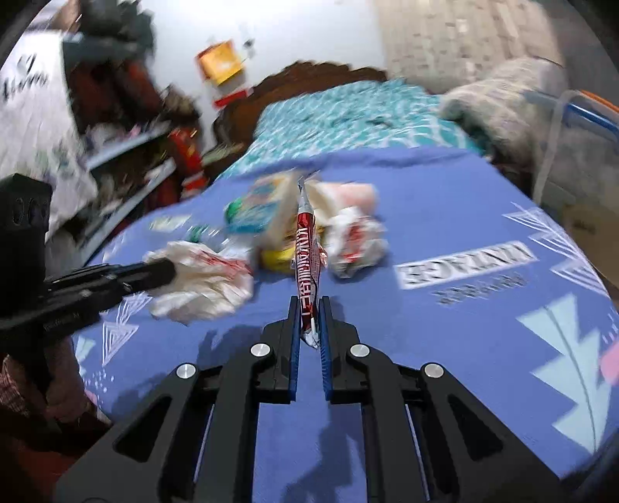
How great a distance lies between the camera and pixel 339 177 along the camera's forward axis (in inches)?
20.21

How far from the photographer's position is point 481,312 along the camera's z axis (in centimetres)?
16.4

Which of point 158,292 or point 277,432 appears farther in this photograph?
point 158,292

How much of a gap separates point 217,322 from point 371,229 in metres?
0.19

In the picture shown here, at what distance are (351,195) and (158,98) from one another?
2.09 metres

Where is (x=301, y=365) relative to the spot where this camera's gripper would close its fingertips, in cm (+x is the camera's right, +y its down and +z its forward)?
(-0.7, 5.8, 4.8)

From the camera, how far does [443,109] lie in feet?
2.13

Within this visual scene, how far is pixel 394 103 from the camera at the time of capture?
1.39 m

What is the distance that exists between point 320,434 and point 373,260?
0.18 metres

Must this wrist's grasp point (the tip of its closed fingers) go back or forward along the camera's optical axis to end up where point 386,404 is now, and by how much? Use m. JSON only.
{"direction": "back", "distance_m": 0.076}

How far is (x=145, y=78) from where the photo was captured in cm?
122.4

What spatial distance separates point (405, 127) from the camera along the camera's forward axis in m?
0.74

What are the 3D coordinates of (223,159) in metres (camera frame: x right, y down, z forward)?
(-0.745, -0.766, 1.867)

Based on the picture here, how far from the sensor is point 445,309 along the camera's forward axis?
7.10 inches

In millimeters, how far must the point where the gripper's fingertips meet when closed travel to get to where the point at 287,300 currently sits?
115

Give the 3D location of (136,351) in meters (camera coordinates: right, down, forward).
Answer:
(-0.218, 0.129, 0.221)

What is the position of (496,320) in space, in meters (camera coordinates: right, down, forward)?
(0.161, 0.062, 0.151)

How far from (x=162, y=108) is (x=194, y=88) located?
1.560 feet

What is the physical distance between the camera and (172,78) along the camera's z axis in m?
1.67

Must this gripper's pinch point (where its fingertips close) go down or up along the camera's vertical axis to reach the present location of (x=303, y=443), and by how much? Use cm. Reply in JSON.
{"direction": "down", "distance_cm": 9.9}

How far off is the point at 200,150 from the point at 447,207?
2420 mm

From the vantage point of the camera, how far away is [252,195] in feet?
0.96

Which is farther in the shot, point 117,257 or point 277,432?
point 117,257

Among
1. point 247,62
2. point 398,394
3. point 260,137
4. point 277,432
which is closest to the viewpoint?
point 398,394

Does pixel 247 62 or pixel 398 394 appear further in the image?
pixel 247 62

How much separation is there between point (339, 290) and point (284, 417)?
0.13 meters

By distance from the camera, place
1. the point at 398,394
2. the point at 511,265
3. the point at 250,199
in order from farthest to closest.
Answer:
the point at 250,199
the point at 511,265
the point at 398,394
